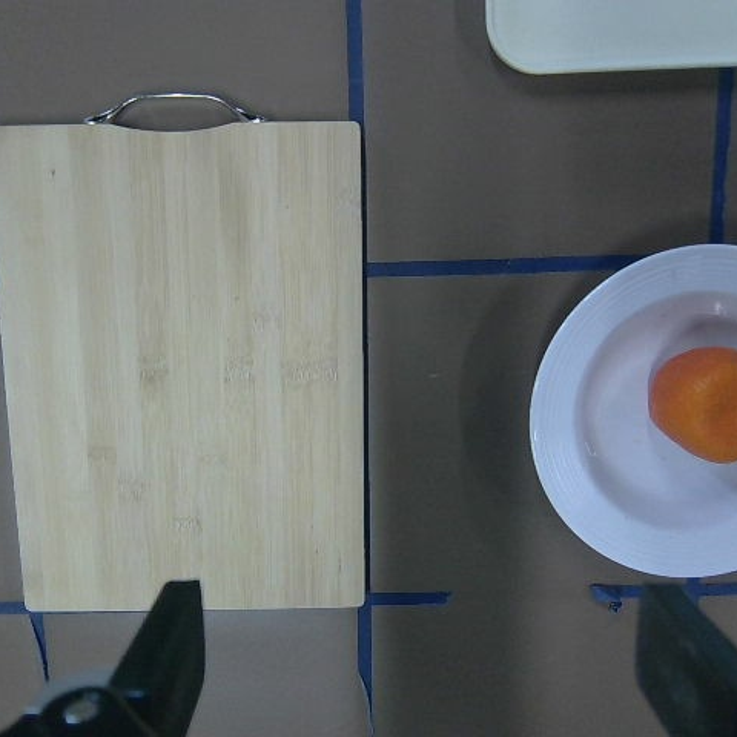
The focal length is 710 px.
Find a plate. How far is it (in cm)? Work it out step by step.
Position in the image: (667, 513)
Edges: (679, 247), (679, 576)
Apparent span = 576 − 247 = 329 px
Actual span ≈ 22.6 cm
Distance = focal length × actual span ÷ apparent span = 710 × 22.6 ÷ 329 = 48.8 cm
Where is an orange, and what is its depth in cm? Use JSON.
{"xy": [714, 399], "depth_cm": 43.1}
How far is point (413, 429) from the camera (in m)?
0.501
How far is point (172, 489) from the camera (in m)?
0.491
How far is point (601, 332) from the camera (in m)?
0.464
